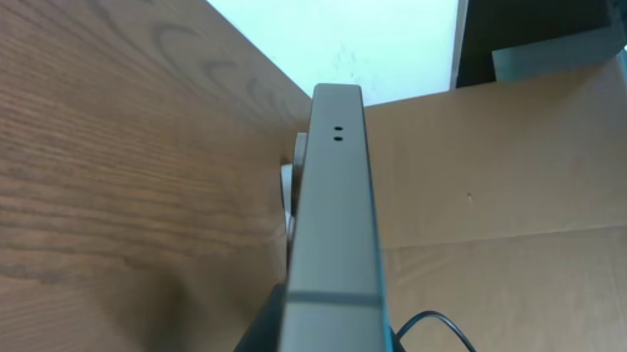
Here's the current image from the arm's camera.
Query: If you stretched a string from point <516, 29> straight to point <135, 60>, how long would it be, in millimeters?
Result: 1107 millimeters.
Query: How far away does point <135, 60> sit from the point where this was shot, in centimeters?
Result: 40.3 centimeters.
